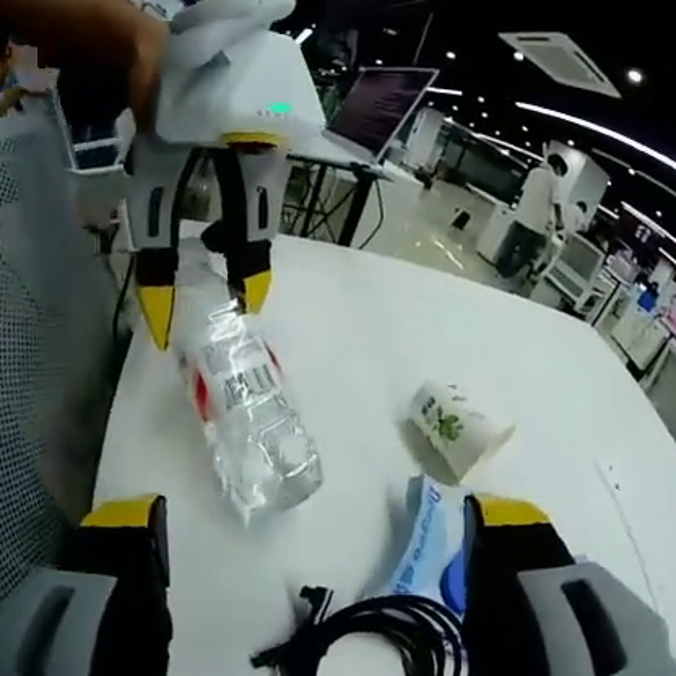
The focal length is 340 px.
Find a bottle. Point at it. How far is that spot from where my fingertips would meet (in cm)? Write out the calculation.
Where the fingertips would meet: pixel (340, 493), depth ≈ 12.8 cm
Bottle: pixel (264, 452), depth ≈ 17.6 cm
Ahead = object depth - fingertip depth = 17.6 - 12.8 = 4.8 cm
Right of the fingertips ≈ -3.7 cm
Down from the fingertips ≈ -0.3 cm
Distance = √(ahead² + right² + down²) = √(4.8² + (-3.7)² + (-0.3)²) = 6.1 cm
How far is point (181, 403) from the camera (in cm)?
25.5
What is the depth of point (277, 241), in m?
0.533
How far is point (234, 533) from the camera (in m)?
0.192
